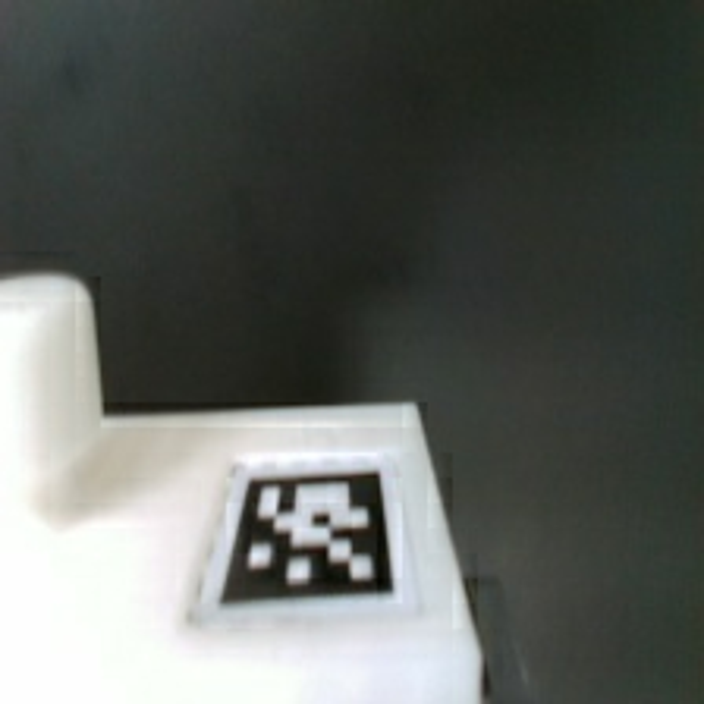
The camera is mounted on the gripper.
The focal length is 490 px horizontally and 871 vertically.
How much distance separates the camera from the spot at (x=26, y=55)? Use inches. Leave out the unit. 4.1
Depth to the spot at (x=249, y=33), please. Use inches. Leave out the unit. 4.2
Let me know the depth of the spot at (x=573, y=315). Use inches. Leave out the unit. 4.8
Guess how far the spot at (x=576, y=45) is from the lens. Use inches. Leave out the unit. 4.4
